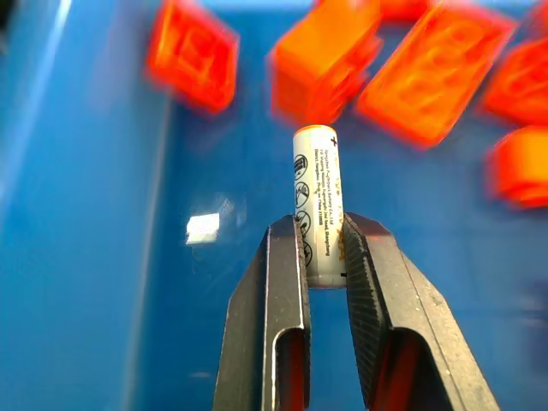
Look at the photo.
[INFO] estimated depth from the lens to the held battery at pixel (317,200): 10.2 centimeters
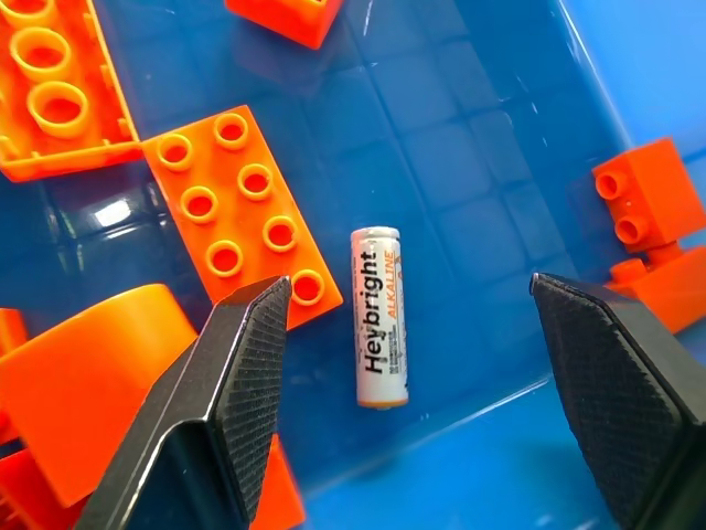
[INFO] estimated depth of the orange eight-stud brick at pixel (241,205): 11.4 centimeters
